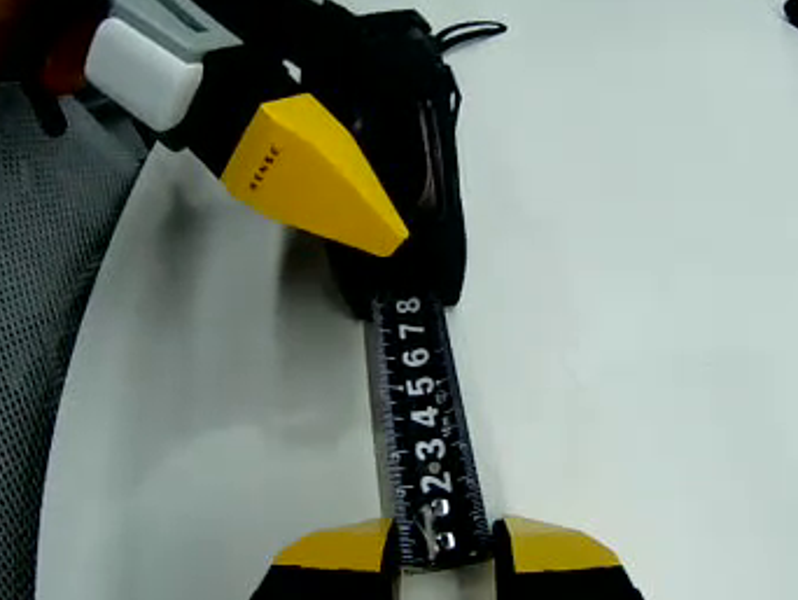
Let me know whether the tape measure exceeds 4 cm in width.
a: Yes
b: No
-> b: No
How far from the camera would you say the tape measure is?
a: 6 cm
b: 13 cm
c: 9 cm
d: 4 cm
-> b: 13 cm
